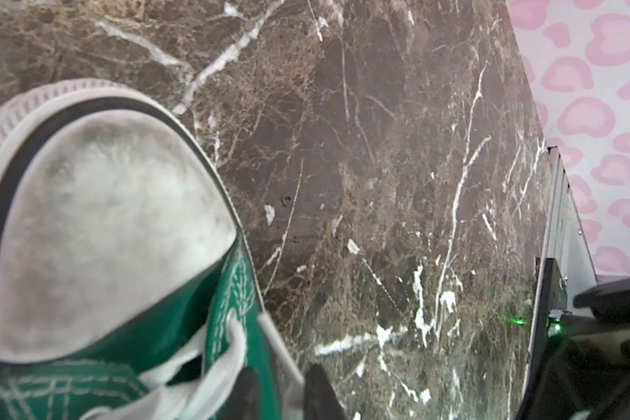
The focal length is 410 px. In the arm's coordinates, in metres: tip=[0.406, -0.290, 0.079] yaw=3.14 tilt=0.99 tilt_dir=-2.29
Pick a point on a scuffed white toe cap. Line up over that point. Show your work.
Scuffed white toe cap: at (101, 232)
Going straight down, the gripper lands at: (207, 370)
Gap right in the picture: about -0.031 m
Gap up in the picture: about 0.034 m
Picture right, in the arm's axes = (cos(yaw), sin(yaw)) = (cos(3.14), sin(3.14)) = (-1.000, 0.002)
Picture up, in the arm's axes = (-sin(yaw), cos(yaw)) = (-0.002, -1.000)
Move = gap right * picture right + gap up * picture up = -0.031 * (-1.000, 0.002) + 0.034 * (-0.002, -1.000) = (0.031, -0.034) m
Target = tip + move = (0.406, -0.290) + (0.031, -0.034) = (0.437, -0.324) m
Length of the move = sqrt(0.031^2 + (-0.034)^2) = 0.046 m
Lined up before the move (within 0.02 m)? 0.046 >= 0.02, so no
